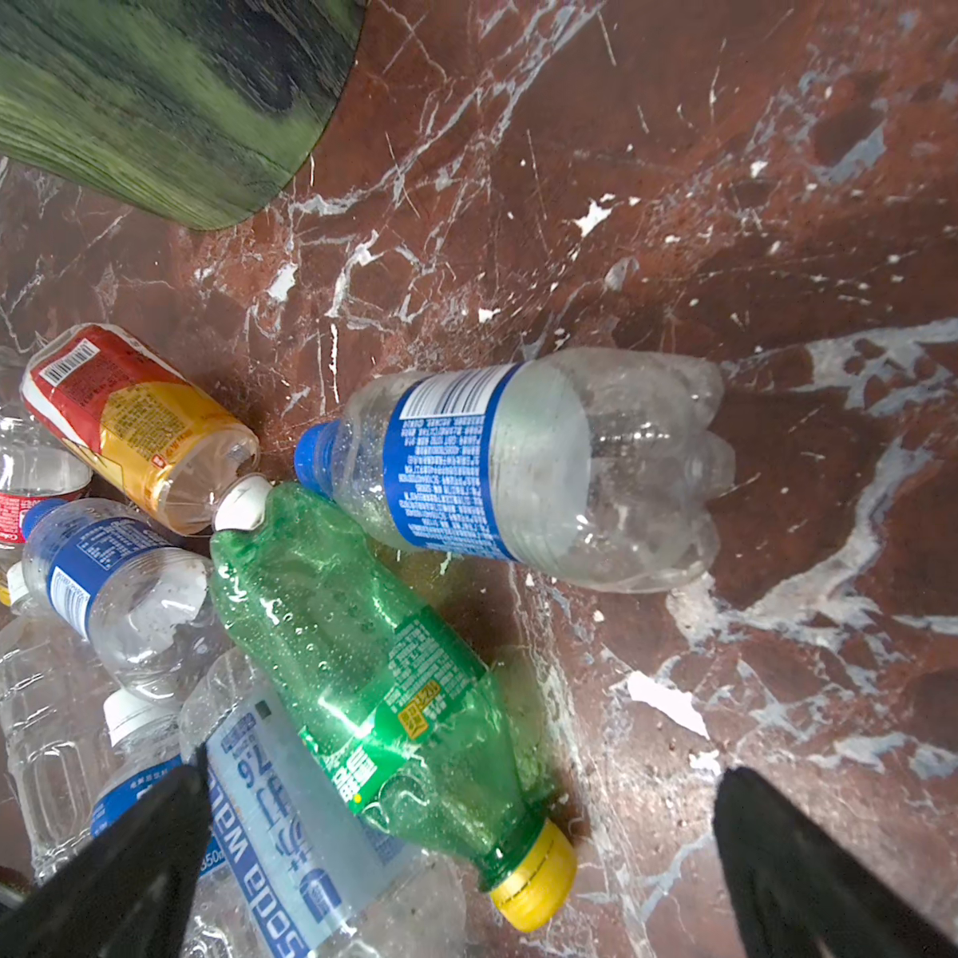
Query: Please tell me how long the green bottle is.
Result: 19.5 cm.
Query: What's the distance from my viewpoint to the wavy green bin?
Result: 21.8 cm.
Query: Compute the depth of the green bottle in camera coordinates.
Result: 17.0 cm.
